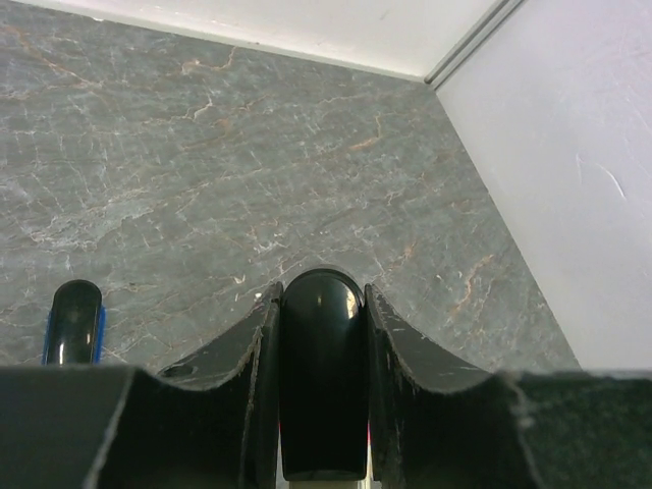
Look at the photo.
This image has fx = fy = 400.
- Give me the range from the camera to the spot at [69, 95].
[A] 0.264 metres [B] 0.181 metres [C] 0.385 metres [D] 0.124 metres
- C
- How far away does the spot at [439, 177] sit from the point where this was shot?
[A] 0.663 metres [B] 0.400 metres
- A
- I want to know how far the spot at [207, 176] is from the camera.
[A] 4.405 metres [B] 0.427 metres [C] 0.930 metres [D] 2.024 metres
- B
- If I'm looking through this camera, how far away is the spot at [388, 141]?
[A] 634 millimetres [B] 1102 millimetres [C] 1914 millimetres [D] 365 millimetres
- A
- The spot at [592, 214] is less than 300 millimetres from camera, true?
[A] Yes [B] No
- B
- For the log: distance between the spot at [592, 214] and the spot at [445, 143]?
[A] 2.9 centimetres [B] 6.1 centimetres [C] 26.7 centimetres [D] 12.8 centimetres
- C
